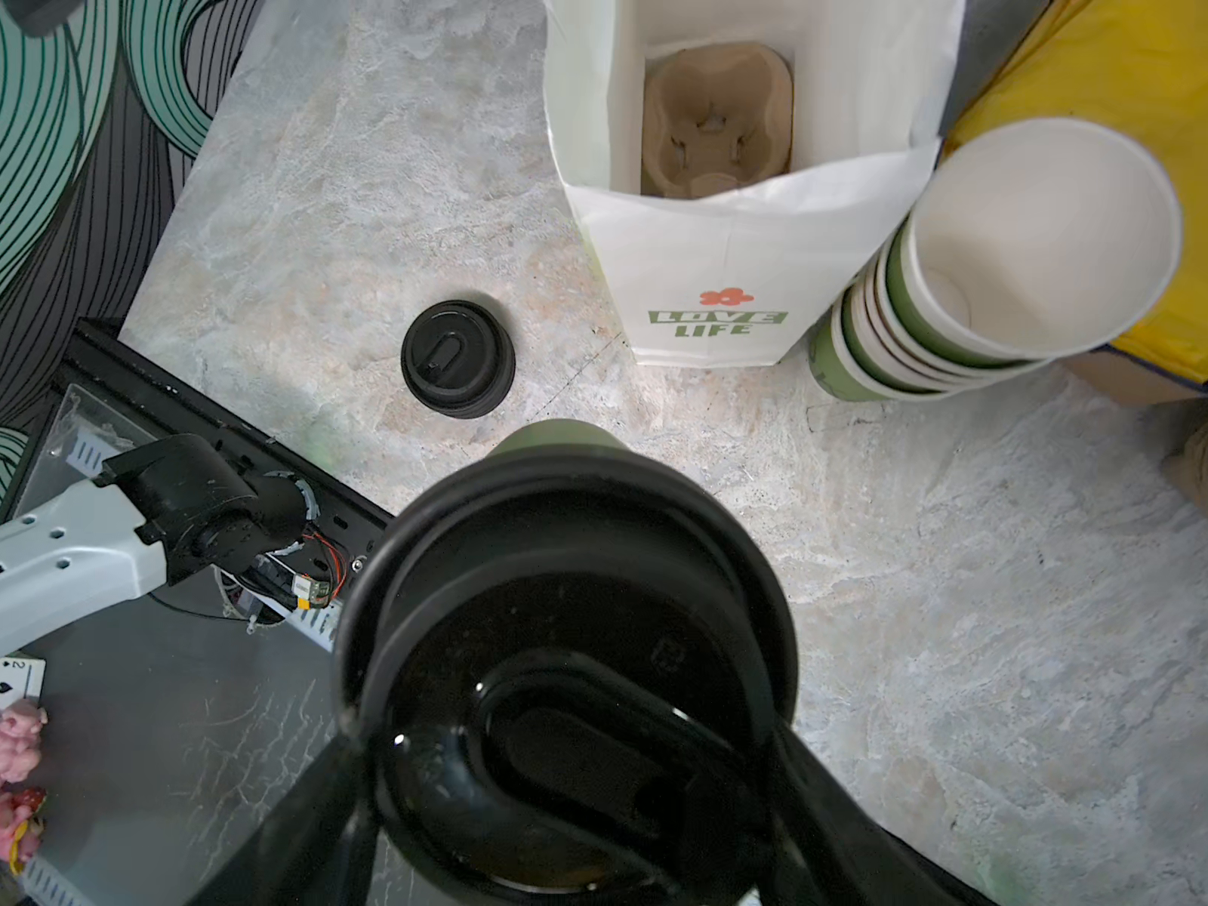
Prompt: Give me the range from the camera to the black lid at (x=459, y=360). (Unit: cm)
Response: About 40.5 cm

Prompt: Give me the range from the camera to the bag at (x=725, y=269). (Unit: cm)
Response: About 21.7 cm

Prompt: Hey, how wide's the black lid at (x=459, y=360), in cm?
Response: About 9.1 cm

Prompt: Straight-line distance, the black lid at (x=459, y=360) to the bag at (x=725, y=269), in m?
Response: About 0.240 m

